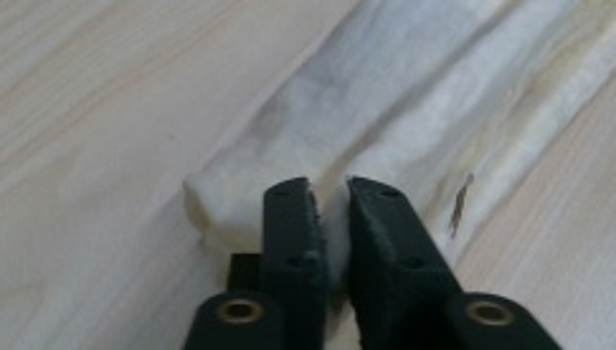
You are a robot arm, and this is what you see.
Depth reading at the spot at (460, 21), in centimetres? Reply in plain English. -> Looking through the camera, the spot at (460, 21) is about 15.6 centimetres away.
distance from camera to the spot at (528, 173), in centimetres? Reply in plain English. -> The range from the camera to the spot at (528, 173) is 16.1 centimetres.
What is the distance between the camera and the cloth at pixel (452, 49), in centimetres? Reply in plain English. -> Along the camera's viewing axis, the cloth at pixel (452, 49) is 15.0 centimetres out.
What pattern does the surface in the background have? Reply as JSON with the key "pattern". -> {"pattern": "wood grain"}
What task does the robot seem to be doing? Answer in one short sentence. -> It seems to be handling or folding a cloth on a table.
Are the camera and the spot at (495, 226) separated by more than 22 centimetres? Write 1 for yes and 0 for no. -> 0
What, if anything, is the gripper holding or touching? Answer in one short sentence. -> The gripper seems to be pinching a pale, whitish cloth between its fingers.
